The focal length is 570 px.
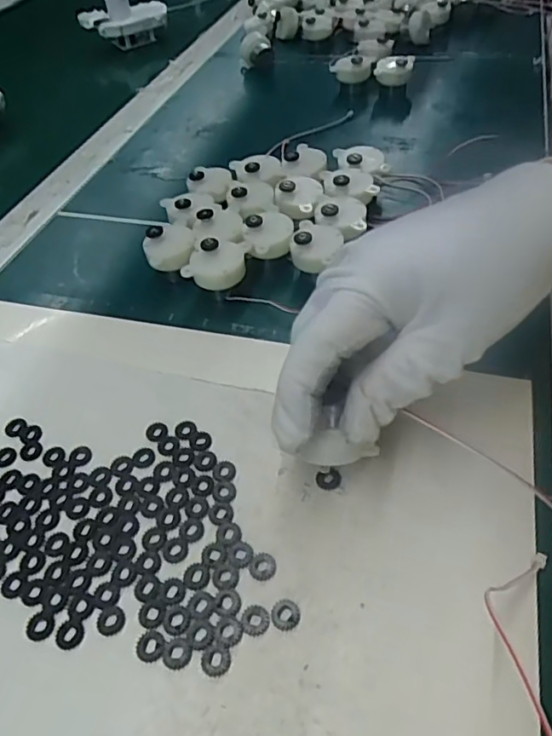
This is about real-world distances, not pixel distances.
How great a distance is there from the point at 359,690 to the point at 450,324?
5.30 inches

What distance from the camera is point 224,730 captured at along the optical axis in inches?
7.85

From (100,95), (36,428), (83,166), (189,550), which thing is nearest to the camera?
(189,550)

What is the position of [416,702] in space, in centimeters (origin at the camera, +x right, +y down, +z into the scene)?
(4.7, 11.2, 19.9)

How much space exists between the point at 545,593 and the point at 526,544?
0.060 feet

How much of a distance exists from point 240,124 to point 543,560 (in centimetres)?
41.8

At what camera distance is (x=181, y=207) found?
14.22 inches

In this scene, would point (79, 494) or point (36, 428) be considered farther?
point (36, 428)

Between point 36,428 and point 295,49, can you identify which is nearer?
point 36,428

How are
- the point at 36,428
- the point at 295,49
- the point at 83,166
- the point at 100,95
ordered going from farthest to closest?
the point at 100,95
the point at 295,49
the point at 83,166
the point at 36,428

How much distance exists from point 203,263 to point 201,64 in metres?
0.384

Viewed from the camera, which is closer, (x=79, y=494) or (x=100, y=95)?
(x=79, y=494)

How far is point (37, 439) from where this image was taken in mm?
285

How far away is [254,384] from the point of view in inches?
11.70

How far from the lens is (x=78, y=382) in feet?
1.011

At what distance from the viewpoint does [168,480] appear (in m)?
0.263

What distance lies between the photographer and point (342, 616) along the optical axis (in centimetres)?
21.8

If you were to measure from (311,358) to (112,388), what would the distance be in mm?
131

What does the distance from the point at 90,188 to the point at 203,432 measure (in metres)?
0.266

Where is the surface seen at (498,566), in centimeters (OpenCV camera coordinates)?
(8.6, 7.7, 22.6)

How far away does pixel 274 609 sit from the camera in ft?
0.729

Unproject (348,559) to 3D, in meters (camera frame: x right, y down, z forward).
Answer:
(0.029, 0.076, 0.232)

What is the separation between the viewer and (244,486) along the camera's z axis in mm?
259
